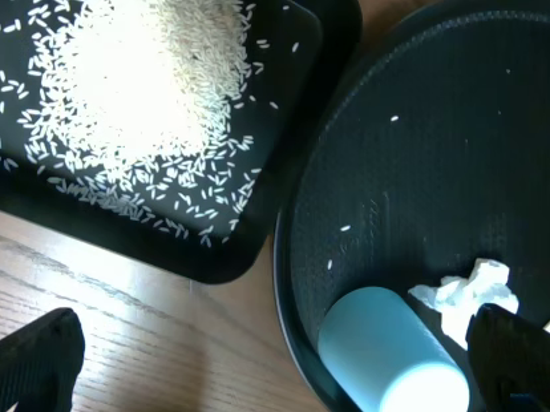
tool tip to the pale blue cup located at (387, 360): 185 mm.
